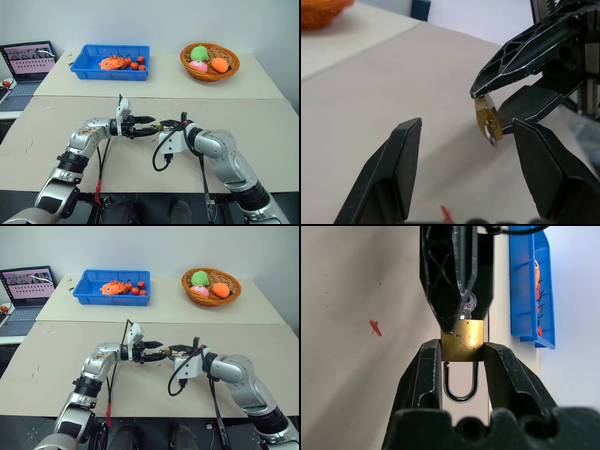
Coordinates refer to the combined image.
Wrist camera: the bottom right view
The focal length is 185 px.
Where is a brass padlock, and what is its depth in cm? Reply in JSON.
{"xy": [462, 346], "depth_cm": 10.3}
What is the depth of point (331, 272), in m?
0.132
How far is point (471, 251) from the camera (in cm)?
8.1
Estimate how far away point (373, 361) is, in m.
0.151
